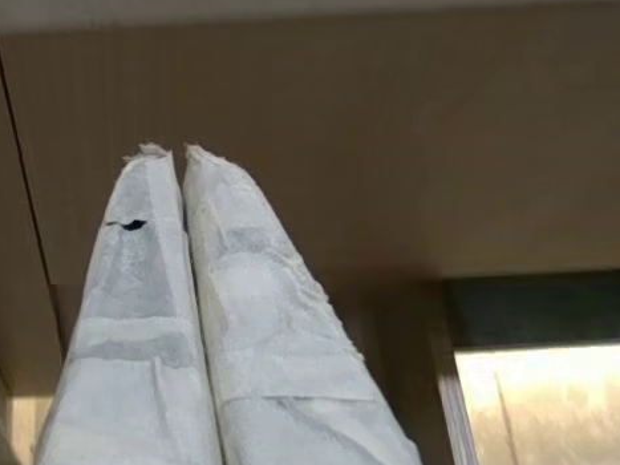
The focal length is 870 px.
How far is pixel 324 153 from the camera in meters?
0.51

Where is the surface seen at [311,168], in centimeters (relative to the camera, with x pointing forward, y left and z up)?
(52.7, 0.2, 3.8)

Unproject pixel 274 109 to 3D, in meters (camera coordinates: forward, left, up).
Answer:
(0.460, 0.021, 0.065)

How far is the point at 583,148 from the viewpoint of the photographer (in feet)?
1.89

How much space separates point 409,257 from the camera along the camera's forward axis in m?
0.68

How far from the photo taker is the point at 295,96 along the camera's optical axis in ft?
1.49

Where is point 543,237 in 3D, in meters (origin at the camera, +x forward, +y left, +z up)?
(0.692, -0.165, -0.004)

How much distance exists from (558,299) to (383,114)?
0.46m

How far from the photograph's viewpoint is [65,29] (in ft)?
1.21

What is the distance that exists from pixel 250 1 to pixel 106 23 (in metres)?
0.06

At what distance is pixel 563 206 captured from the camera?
64.9cm

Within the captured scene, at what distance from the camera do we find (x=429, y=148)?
0.53m

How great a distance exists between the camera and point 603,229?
70.2cm

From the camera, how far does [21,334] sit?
2.162ft

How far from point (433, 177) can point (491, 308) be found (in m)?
0.33
